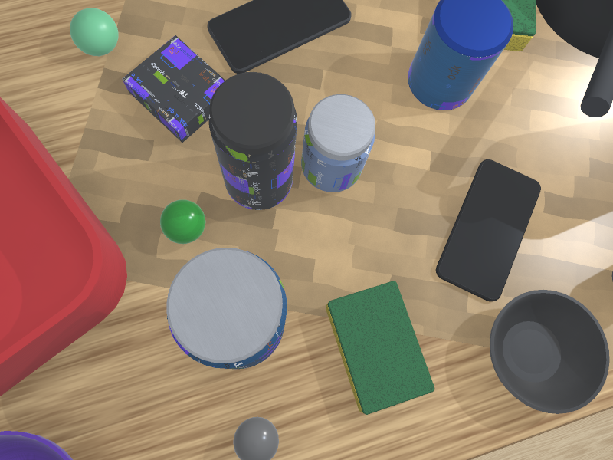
Judging by depth only, is the bowl at x=549, y=351 nearer to the viewer than the point at x=213, y=347? -> no
Of the point at x=582, y=84 and the point at x=611, y=400, which has the smaller depth? -> Going with the point at x=611, y=400.
Which is nearer to us in this shot, the point at x=547, y=379 or the point at x=306, y=26? -> The point at x=547, y=379, it seems.
Find the depth of the can at x=458, y=50. -> Maybe 478 mm.
So how far away from us is the jar at x=337, y=142 in this picture? -> Close to 458 mm.
